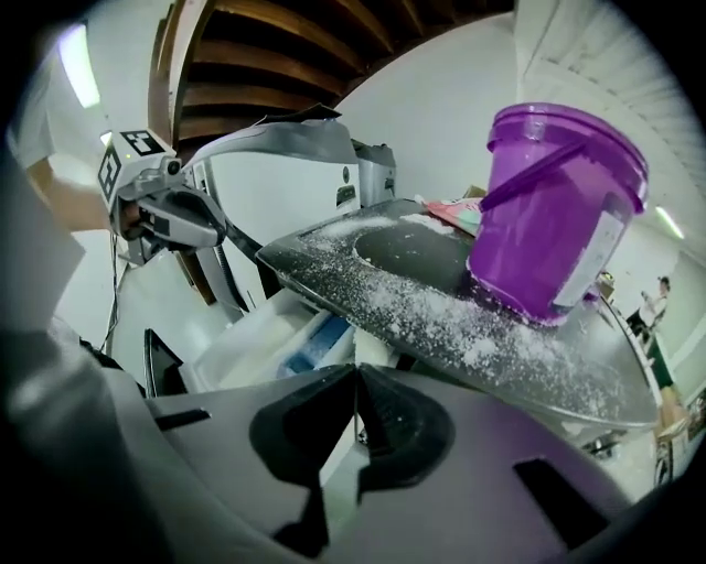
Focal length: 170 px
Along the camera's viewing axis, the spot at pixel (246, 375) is 124 millimeters out.
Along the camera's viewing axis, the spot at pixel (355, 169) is 539 millimeters out.
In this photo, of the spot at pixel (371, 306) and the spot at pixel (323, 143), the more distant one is the spot at pixel (323, 143).
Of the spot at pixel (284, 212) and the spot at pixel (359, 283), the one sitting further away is the spot at pixel (284, 212).
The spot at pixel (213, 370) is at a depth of 118 millimeters.
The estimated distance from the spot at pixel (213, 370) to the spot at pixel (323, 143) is 505 millimeters.
